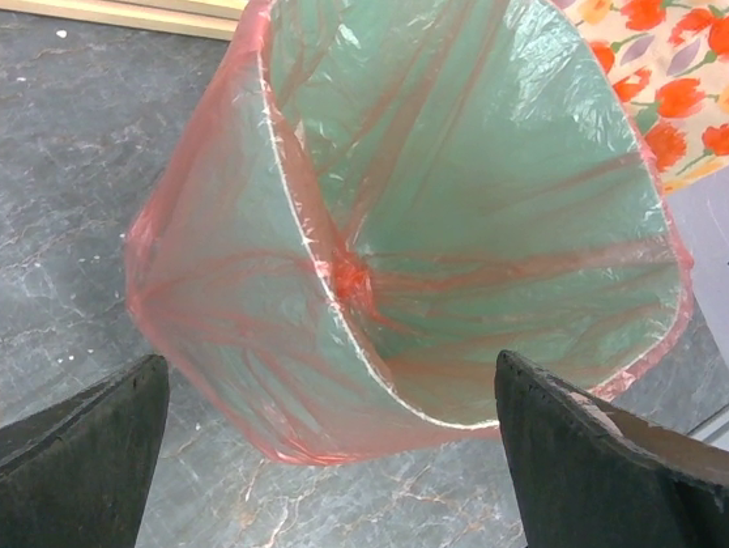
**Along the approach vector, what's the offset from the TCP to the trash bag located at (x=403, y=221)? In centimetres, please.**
The trash bag located at (x=403, y=221): 23.2 cm.

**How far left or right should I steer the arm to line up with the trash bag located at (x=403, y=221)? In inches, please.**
Should be 2.1 in right.

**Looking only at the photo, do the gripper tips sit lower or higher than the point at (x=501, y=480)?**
In the photo, the gripper tips appear higher than the point at (x=501, y=480).

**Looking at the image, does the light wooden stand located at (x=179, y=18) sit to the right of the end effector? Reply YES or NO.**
NO

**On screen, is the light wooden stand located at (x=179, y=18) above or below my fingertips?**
The light wooden stand located at (x=179, y=18) appears above the fingertips in the camera image.

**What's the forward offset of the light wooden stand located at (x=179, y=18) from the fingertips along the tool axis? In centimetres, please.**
Approx. 41.1 cm.

